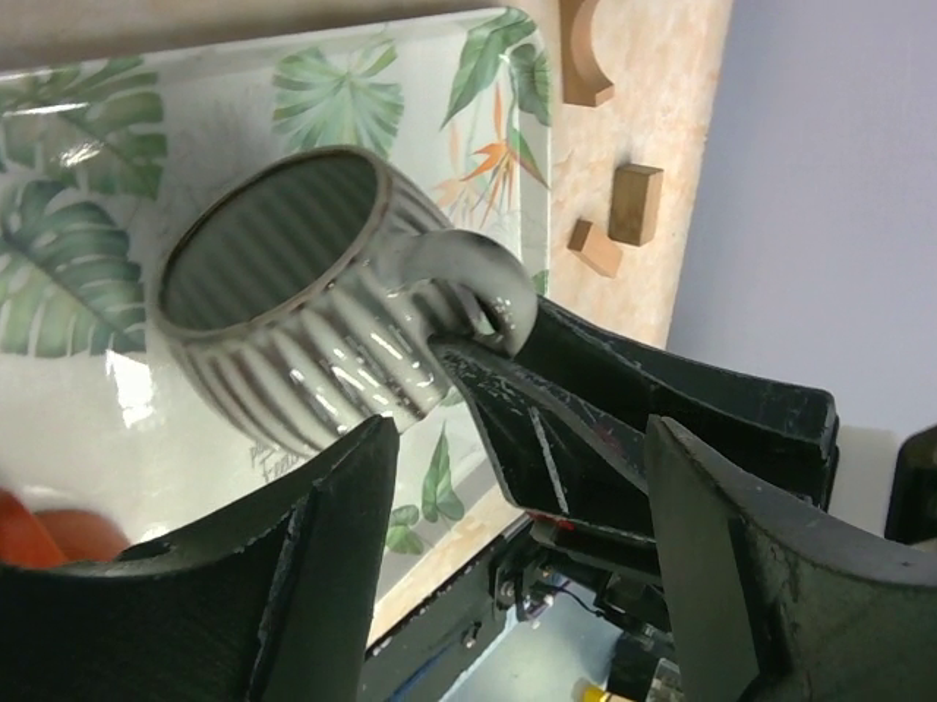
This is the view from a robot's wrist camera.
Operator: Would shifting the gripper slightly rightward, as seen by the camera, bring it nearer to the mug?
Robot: No
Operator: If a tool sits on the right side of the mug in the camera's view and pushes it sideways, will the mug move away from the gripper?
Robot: Yes
